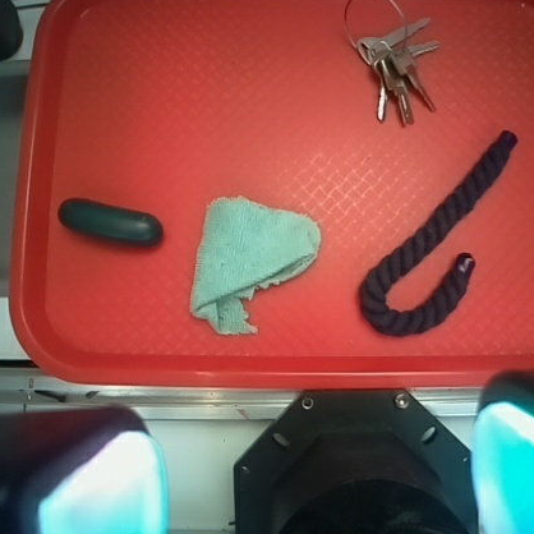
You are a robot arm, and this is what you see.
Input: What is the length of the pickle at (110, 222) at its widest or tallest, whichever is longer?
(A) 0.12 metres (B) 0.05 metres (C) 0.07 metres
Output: C
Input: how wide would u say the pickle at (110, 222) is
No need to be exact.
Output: 0.02 metres
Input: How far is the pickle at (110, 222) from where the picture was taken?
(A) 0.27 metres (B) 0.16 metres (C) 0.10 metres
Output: A
